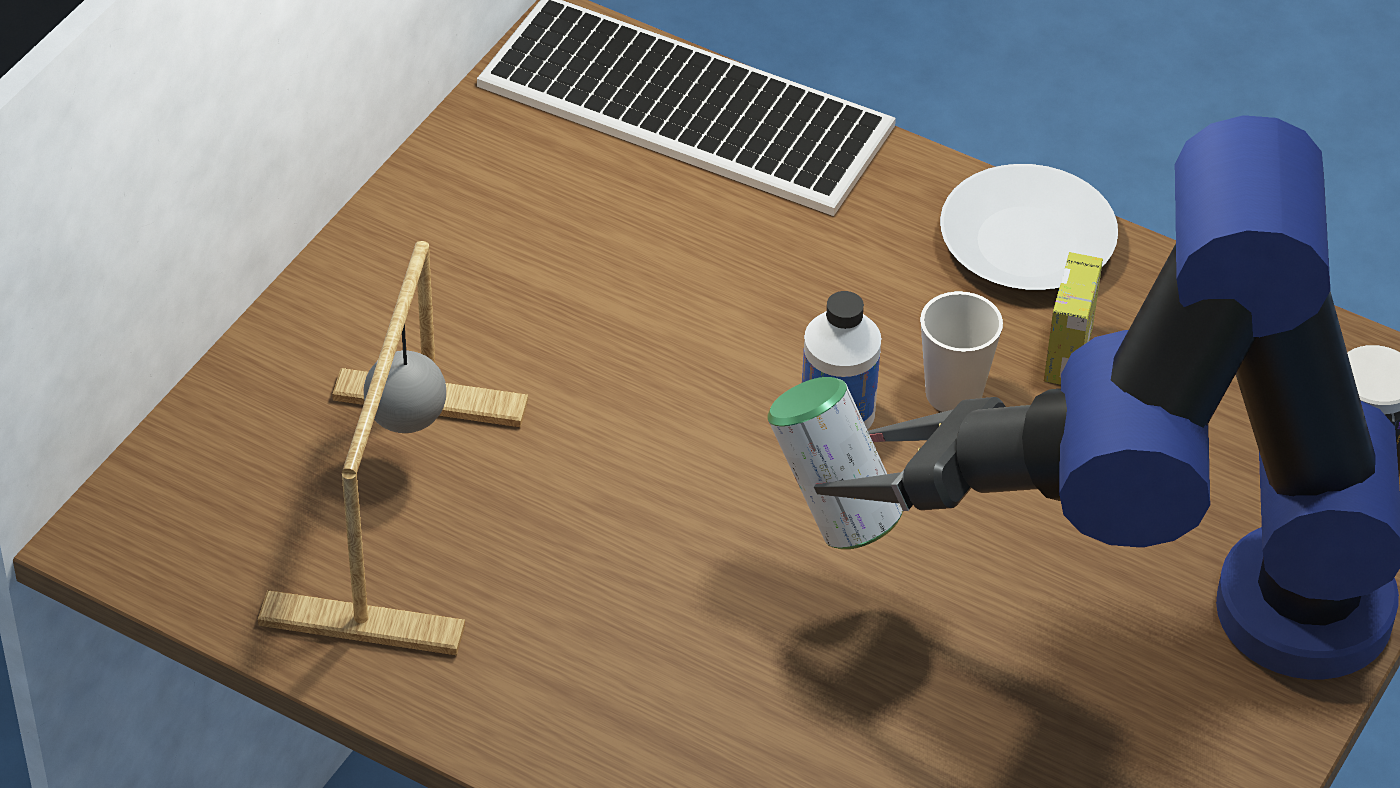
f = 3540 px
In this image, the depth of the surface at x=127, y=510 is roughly 9 feet.
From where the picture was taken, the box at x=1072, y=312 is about 10 feet away.
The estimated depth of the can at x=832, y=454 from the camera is 9 feet.
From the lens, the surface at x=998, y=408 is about 9 feet away.
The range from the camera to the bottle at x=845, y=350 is 9 feet.
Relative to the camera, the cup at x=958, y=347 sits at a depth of 10 feet.
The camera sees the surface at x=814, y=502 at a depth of 9 feet.
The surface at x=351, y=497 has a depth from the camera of 9 feet.
